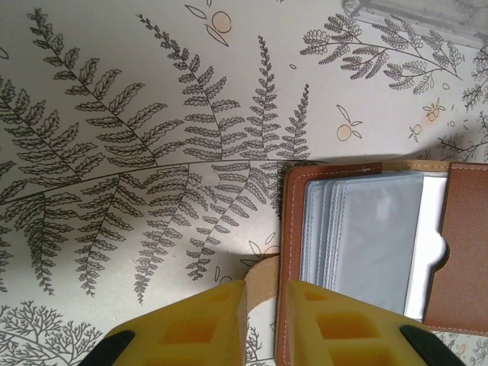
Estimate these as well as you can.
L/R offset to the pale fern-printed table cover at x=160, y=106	37 mm left.
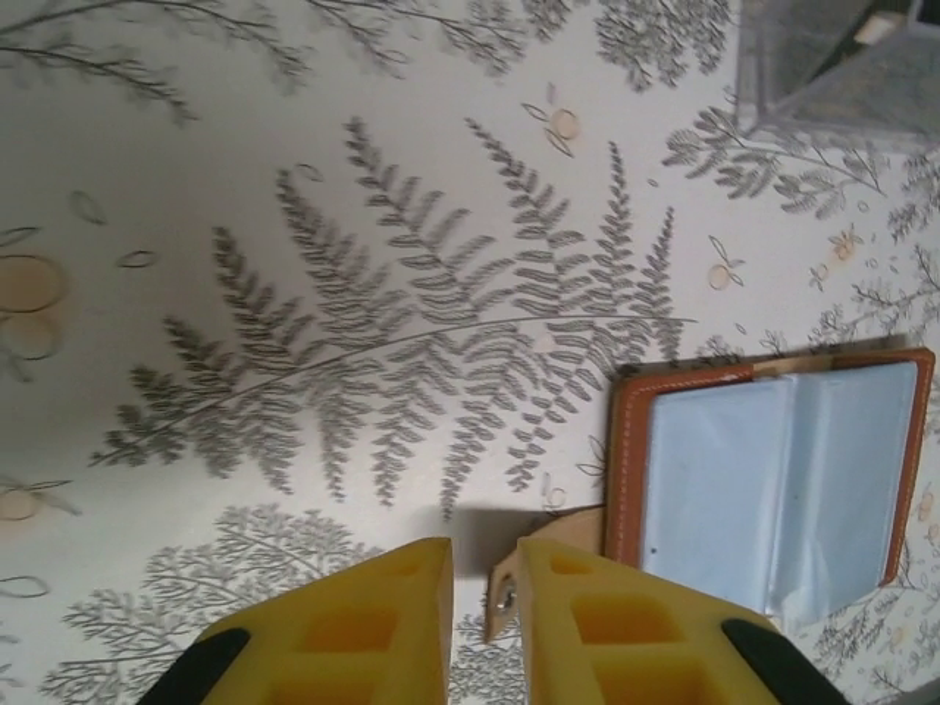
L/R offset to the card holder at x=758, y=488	94 mm right.
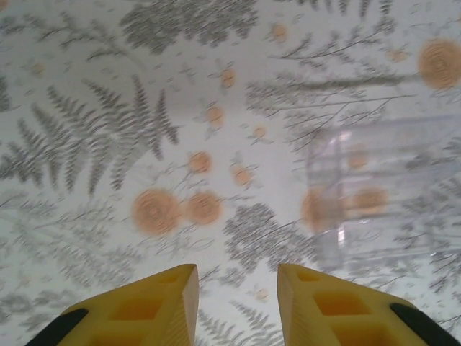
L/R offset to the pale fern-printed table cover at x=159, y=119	66 mm left.
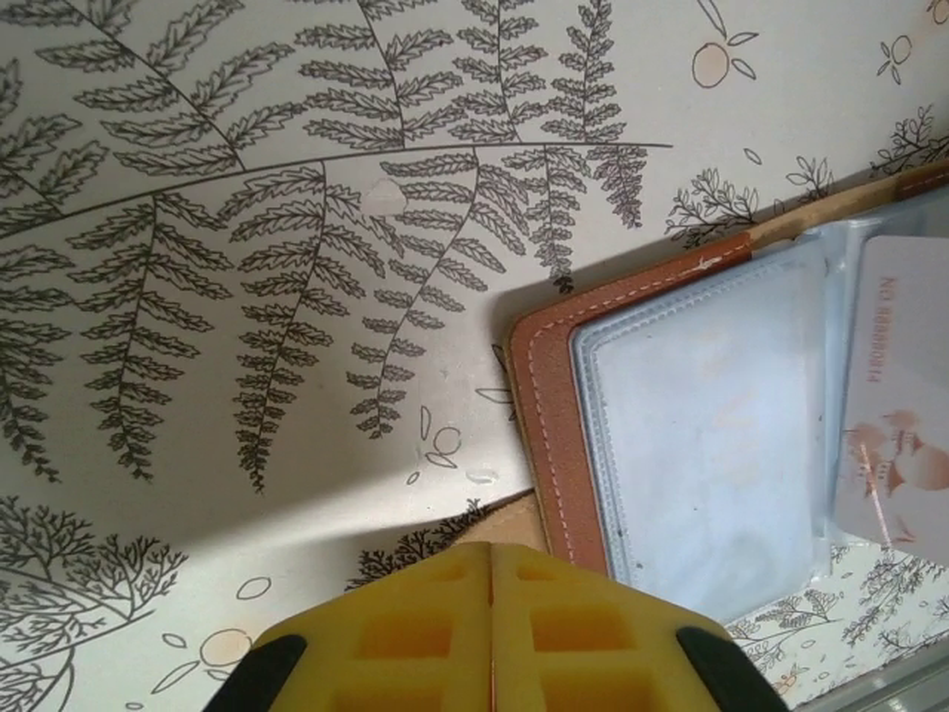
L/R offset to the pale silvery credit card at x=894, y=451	97 mm right.
